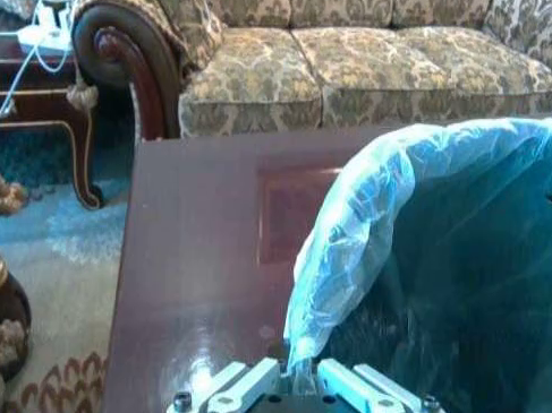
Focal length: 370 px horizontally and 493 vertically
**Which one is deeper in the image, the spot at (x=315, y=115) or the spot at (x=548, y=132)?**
spot at (x=315, y=115)

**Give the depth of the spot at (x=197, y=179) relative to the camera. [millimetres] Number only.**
849

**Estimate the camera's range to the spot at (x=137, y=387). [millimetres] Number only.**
502

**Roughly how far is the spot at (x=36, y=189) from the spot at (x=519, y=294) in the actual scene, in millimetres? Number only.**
1863

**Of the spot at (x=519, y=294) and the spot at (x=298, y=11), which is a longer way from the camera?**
spot at (x=298, y=11)

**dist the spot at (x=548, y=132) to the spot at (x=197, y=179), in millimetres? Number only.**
724

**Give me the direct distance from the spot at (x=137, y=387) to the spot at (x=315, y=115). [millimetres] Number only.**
1070

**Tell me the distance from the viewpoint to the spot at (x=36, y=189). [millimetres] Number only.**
1640

